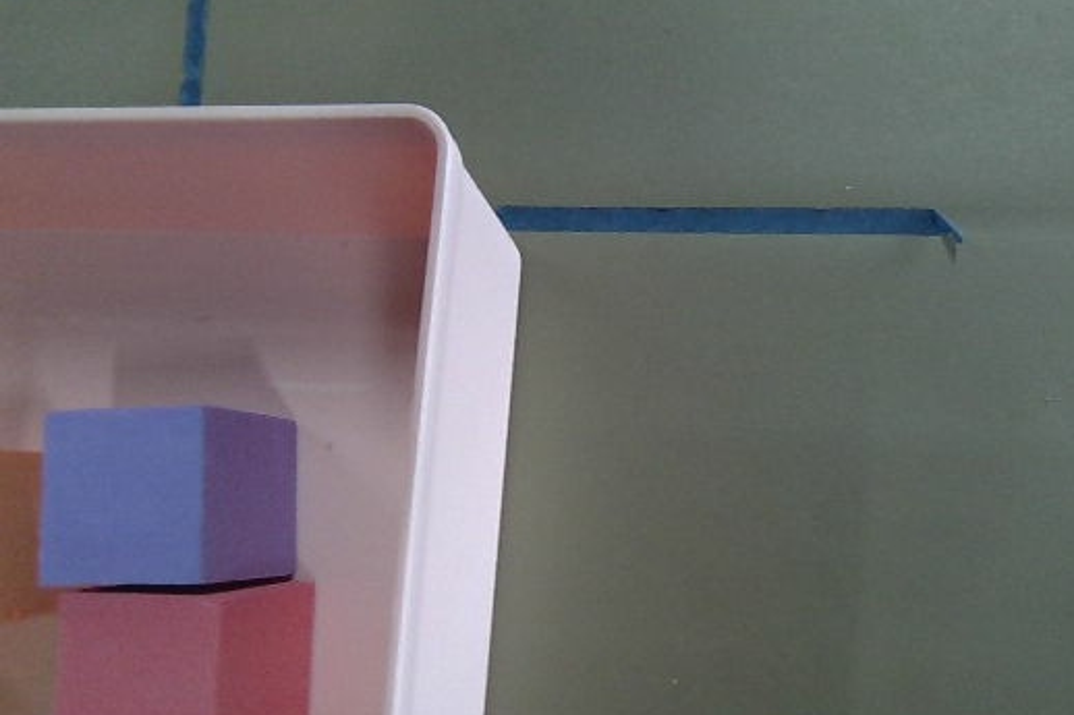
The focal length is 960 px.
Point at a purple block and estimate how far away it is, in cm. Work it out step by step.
Location: (158, 494)
Opposite edges: (167, 409), (167, 583)
Span in the image = 583 - 409 = 174 px
True span ≈ 5.9 cm
Depth = focal length × true span / span in the image = 960 × 5.9 / 174 = 32.6 cm
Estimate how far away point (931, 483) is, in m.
0.350
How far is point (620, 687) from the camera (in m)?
0.360
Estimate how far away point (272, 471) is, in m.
0.363
